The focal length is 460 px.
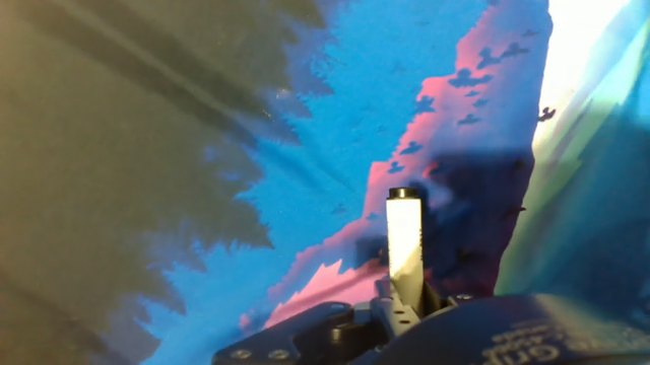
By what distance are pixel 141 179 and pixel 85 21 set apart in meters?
0.13

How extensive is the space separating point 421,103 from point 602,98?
0.452 ft

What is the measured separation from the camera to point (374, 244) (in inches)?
14.64

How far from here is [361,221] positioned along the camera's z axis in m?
0.37

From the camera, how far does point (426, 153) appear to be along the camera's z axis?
14.37 inches

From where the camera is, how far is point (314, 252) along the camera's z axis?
1.226ft

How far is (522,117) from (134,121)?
30.5cm

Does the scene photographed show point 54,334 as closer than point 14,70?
No

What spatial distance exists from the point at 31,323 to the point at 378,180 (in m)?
0.31

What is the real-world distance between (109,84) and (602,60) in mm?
381

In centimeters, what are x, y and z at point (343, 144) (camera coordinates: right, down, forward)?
(1.0, -3.2, 36.5)

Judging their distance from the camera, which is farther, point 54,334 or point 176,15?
point 54,334

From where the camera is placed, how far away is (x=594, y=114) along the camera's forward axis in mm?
357

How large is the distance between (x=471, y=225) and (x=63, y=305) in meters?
0.34

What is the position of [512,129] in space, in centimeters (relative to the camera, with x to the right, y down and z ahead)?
(14.2, -4.3, 36.1)

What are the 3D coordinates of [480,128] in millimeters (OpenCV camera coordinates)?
(118, -44, 362)

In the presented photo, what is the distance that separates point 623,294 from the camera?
37.6 cm

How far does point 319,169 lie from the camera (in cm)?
36.7

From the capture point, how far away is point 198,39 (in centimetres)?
35.7

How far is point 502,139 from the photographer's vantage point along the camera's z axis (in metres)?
0.36
